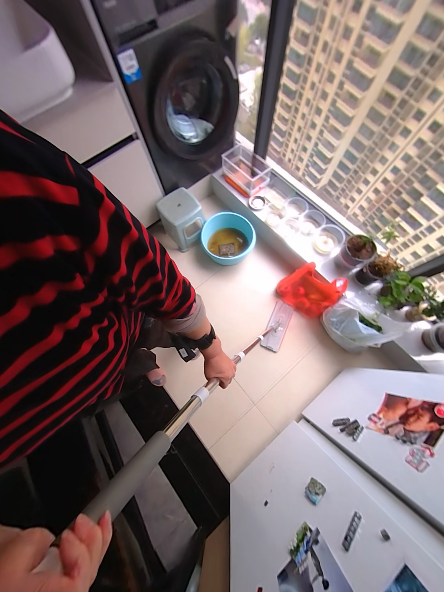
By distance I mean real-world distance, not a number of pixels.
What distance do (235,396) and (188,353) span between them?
3.066 feet

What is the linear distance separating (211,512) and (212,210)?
202.5 centimetres

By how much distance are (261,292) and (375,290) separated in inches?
27.63

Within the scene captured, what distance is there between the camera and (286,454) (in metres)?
1.038

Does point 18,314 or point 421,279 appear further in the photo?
point 421,279

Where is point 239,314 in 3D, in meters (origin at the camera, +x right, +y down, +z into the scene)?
(0.126, 0.135, 1.440)

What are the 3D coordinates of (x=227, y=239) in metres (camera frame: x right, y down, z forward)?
(0.041, -0.442, 1.559)

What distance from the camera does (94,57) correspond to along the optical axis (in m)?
0.757

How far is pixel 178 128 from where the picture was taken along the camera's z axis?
116.6 cm

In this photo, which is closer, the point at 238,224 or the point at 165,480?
the point at 165,480

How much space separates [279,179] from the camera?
144.2cm

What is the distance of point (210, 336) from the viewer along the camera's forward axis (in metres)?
0.458

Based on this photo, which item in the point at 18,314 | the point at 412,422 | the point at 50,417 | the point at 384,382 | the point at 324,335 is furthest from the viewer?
the point at 324,335

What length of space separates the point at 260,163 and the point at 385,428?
5.542 ft

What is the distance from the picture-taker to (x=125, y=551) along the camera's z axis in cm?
69.1

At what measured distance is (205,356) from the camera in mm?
487

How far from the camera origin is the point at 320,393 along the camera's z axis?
3.829ft

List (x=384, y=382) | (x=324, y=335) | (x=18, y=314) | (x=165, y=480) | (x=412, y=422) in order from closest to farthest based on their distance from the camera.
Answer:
(x=18, y=314) < (x=412, y=422) < (x=384, y=382) < (x=165, y=480) < (x=324, y=335)

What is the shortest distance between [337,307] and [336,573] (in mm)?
992

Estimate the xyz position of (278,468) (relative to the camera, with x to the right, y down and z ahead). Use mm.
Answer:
(287, 878, 1017)

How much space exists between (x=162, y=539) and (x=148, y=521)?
10.5 centimetres

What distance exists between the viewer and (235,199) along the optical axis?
1555 mm

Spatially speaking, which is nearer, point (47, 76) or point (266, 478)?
point (47, 76)
